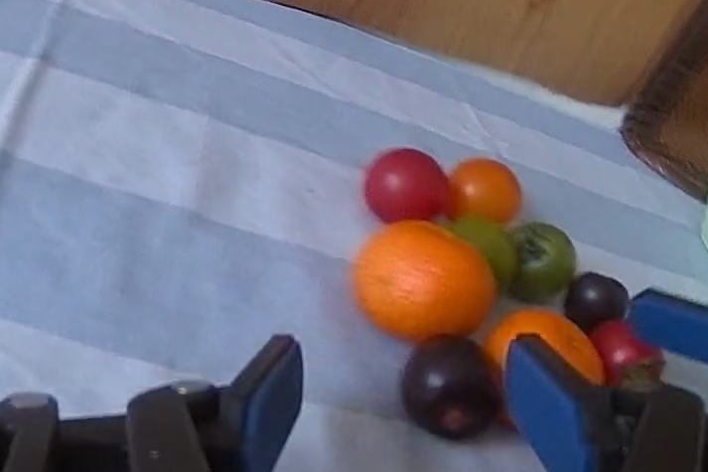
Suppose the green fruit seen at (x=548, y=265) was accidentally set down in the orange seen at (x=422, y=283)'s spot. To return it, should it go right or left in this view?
right
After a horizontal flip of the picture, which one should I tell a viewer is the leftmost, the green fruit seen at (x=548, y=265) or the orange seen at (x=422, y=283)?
the green fruit
